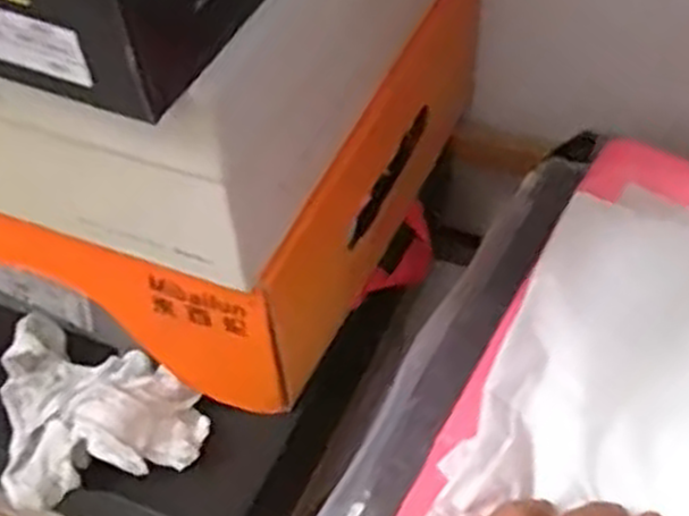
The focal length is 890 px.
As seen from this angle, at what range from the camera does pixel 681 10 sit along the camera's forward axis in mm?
560

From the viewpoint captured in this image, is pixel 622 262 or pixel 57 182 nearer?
pixel 57 182

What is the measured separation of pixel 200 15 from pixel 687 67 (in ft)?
1.234

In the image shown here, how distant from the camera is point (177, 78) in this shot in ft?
1.041

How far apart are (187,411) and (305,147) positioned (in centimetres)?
16.1

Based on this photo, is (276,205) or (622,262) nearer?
(276,205)

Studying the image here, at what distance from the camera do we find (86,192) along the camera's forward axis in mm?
401

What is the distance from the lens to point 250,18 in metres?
0.350

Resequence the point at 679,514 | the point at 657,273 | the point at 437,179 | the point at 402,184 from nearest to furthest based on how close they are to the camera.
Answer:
the point at 679,514 → the point at 657,273 → the point at 402,184 → the point at 437,179

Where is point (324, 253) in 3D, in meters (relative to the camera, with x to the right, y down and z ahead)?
(-0.010, -0.001, 0.468)

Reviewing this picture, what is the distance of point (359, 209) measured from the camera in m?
0.499

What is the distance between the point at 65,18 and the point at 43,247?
0.611ft

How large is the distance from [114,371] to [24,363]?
0.163 ft

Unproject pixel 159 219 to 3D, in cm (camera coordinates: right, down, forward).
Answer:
(-7.9, -1.5, 39.6)

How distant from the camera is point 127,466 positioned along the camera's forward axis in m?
0.442

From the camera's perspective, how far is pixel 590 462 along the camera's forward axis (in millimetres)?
409

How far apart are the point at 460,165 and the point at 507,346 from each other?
0.230m

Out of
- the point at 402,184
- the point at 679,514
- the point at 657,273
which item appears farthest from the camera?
the point at 402,184

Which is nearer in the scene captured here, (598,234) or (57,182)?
(57,182)

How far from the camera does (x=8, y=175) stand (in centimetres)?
41.3

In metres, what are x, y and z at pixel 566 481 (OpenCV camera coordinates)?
(0.105, 0.105, 0.405)

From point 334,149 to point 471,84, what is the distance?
190 millimetres

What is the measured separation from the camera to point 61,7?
0.290 m
